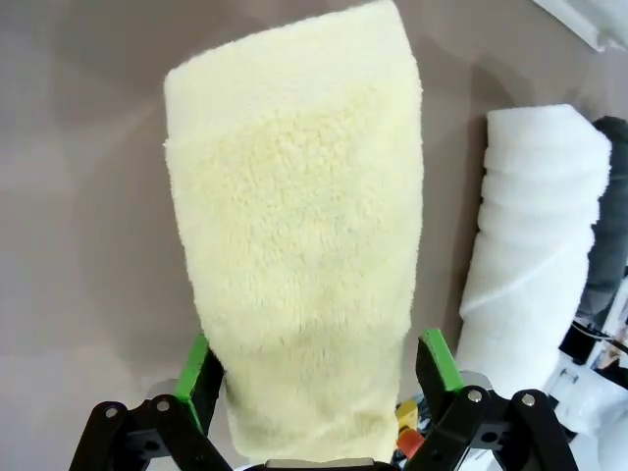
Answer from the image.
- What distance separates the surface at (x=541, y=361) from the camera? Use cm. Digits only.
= 19.0
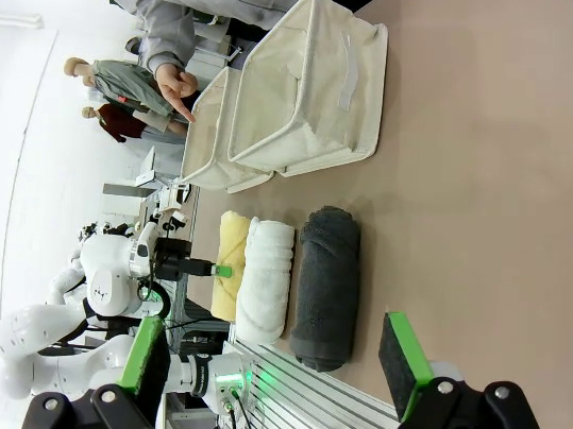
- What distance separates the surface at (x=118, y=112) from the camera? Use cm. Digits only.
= 466.0
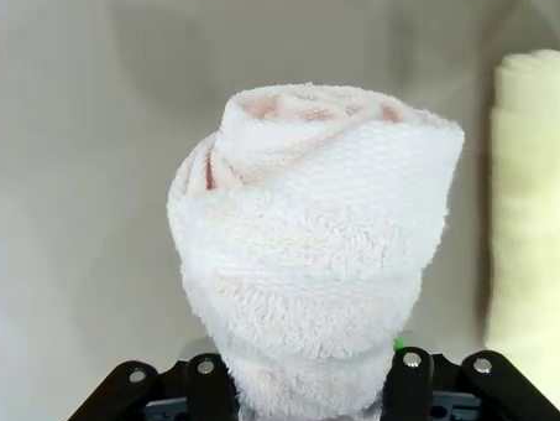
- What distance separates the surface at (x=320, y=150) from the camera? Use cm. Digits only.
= 8.3
